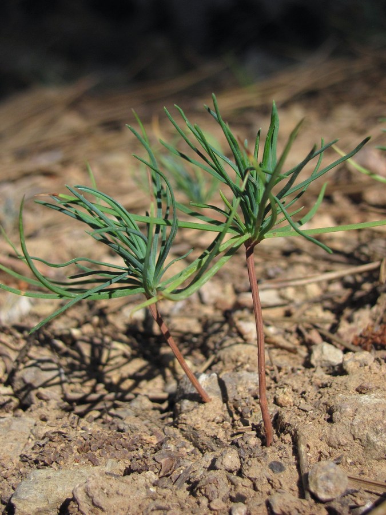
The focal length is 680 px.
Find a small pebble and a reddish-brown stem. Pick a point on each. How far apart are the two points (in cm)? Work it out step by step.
Small pebble: at (327, 480), depth: about 14.0 cm
Reddish-brown stem: at (259, 342), depth: about 14.8 cm
Difference across the image: about 3.0 cm
Depth difference = 14.8 - 14.0 = 0.8 cm
Straight-line distance = sqrt(difference across the image^2 + depth difference^2) = sqrt(3.0^2 + 0.8^2) = 3.1 cm
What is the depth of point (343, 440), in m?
0.151
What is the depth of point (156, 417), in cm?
17.7
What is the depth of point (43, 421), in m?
0.177
